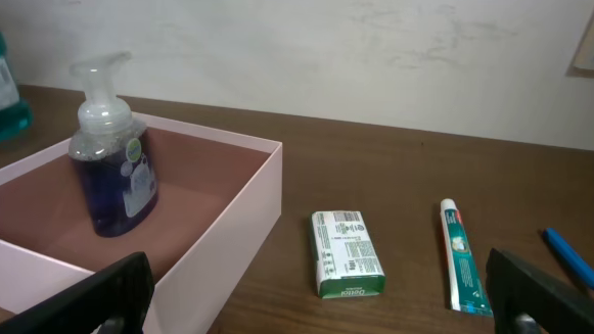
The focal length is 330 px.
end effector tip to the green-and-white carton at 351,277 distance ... 196 mm.
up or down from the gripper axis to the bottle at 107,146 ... Down.
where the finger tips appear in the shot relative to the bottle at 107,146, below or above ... Below.
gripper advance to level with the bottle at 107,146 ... 196 mm.
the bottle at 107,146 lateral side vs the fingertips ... Left.
